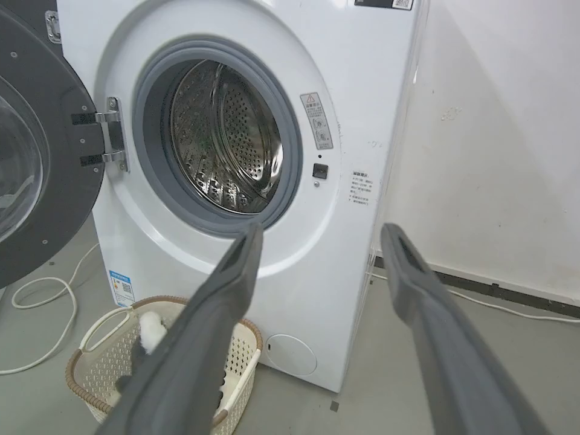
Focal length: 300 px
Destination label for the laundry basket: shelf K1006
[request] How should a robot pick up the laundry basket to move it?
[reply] Grip its rim or handle, keep it level
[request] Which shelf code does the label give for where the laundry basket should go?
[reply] The label says the laundry basket should go to shelf K1006.
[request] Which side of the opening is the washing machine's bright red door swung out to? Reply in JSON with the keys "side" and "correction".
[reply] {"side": "left", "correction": "The door is dark grey, not bright red."}
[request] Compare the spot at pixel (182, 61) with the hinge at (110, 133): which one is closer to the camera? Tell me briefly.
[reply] I'd say the spot at pixel (182, 61).
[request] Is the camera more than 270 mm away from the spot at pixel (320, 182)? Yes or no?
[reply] Yes
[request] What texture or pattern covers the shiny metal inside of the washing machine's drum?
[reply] Small punched holes
